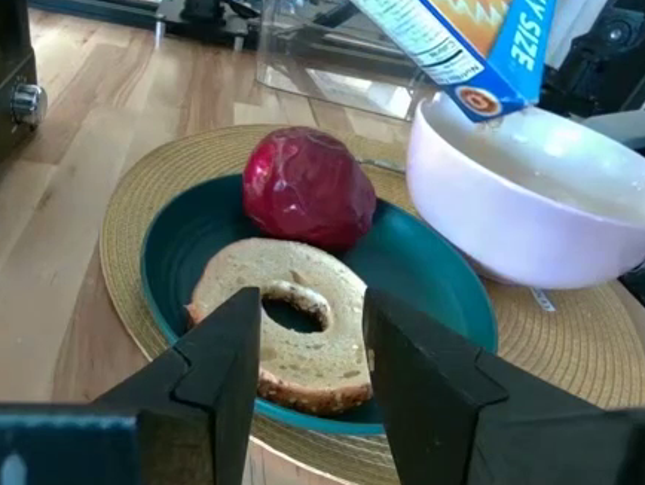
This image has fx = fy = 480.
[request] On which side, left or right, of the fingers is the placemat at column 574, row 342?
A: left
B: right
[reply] B: right
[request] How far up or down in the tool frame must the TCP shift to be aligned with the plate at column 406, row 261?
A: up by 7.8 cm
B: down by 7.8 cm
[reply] B: down by 7.8 cm
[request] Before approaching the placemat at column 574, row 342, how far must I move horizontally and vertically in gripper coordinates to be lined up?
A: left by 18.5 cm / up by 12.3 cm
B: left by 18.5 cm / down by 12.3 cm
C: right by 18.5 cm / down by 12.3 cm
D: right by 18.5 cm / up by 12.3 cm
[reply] C: right by 18.5 cm / down by 12.3 cm
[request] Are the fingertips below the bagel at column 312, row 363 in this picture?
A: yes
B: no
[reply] B: no
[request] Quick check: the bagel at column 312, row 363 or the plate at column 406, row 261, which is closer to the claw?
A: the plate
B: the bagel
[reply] B: the bagel
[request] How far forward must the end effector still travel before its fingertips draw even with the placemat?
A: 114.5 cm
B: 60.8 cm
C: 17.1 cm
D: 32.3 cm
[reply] C: 17.1 cm
